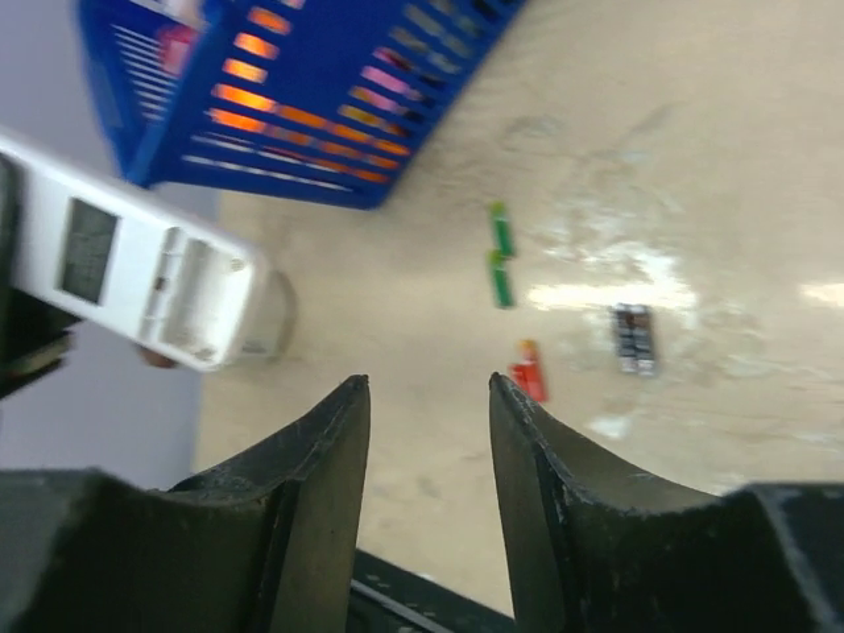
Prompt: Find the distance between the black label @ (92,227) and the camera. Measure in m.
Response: Estimated at 0.176 meters.

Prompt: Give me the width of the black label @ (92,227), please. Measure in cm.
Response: Probably around 1.6 centimeters.

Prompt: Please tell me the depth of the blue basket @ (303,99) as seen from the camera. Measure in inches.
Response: Estimated at 13.5 inches.

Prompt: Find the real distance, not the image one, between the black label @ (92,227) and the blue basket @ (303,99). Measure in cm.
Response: Around 20.7 centimeters, point to point.

